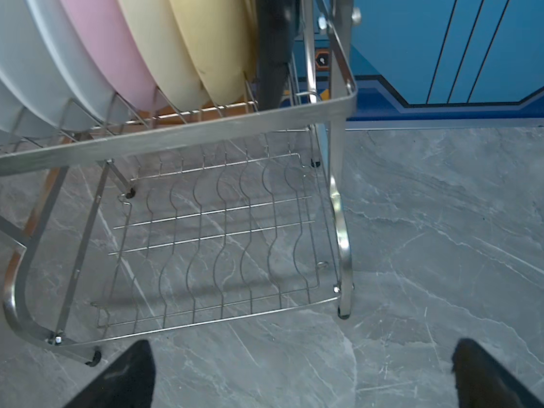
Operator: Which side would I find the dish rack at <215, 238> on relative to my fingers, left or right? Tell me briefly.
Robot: Easy: left.
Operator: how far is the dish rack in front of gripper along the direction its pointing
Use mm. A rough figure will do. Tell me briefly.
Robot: About 328 millimetres.
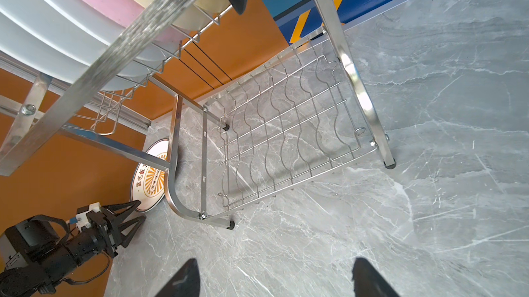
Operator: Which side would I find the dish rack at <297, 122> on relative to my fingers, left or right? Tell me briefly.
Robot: Easy: right.
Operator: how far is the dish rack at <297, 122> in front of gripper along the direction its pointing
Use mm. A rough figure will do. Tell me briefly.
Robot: About 363 millimetres.
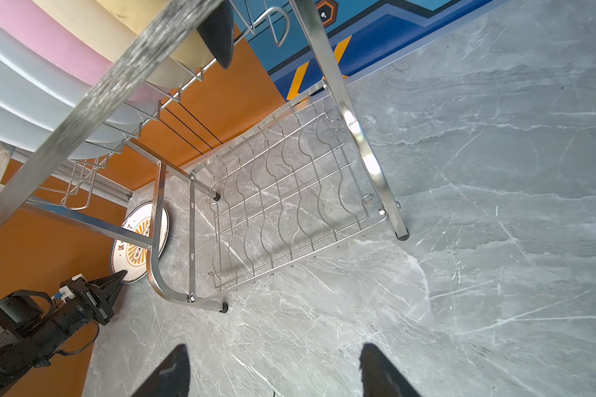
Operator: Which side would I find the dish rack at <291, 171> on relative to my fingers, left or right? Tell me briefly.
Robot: Easy: right.
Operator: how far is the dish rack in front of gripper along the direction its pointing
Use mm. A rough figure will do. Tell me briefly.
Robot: About 398 millimetres.
